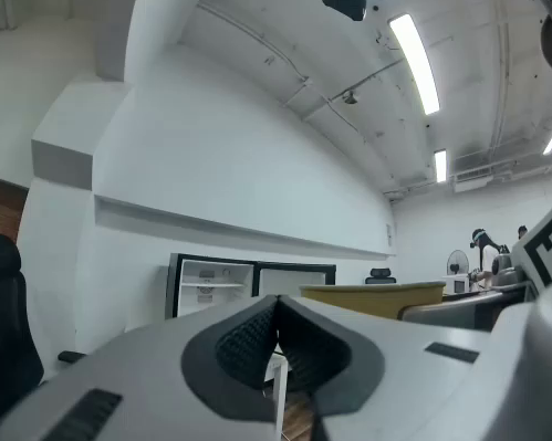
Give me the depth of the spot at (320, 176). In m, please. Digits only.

2.036

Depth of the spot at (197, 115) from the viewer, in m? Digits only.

1.089

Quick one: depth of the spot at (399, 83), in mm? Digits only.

1490

